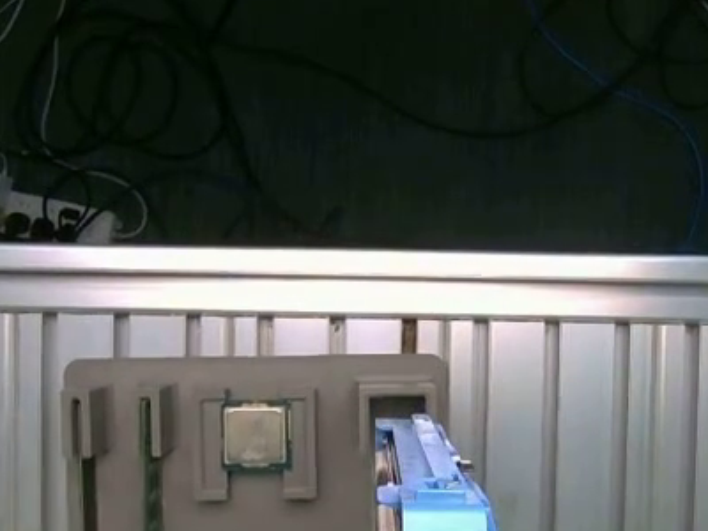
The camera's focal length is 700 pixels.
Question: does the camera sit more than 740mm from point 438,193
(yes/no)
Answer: yes

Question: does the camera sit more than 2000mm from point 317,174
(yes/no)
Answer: no

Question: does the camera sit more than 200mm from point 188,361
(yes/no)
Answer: yes

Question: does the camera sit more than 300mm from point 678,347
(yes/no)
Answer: yes

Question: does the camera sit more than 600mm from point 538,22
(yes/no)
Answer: yes

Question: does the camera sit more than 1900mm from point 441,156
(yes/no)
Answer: no

